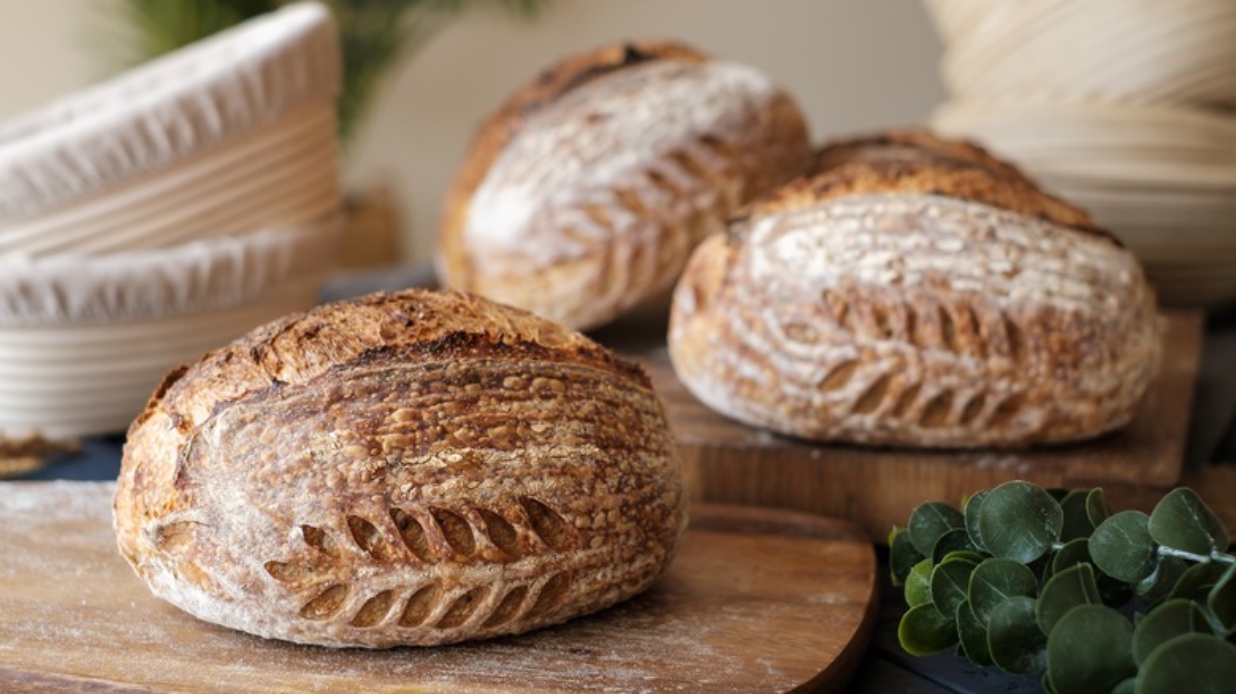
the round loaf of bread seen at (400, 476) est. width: 14.0 centimeters
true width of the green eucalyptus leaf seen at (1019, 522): 3.2 centimeters
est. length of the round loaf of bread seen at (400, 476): 22.4 centimeters
